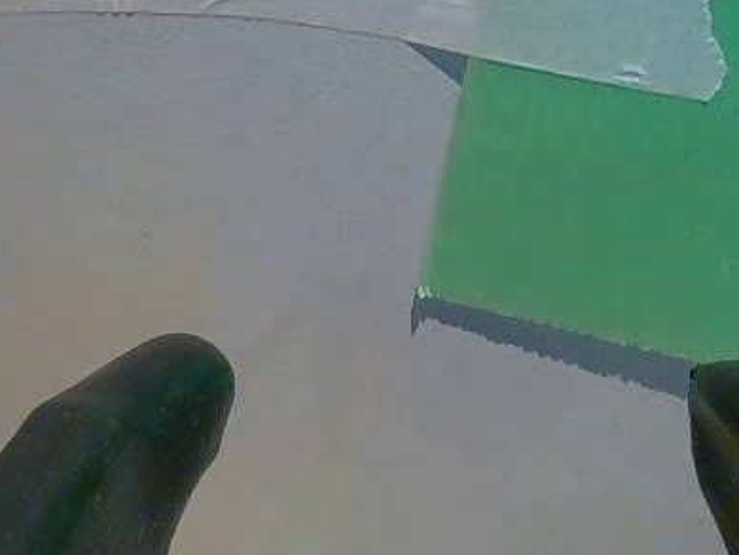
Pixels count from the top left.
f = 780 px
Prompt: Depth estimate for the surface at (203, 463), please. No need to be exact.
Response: I'd estimate 93 mm.

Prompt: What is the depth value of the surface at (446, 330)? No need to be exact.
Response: It's about 297 mm away.

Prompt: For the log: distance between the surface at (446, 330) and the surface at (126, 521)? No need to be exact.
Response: That's roughly 231 mm.

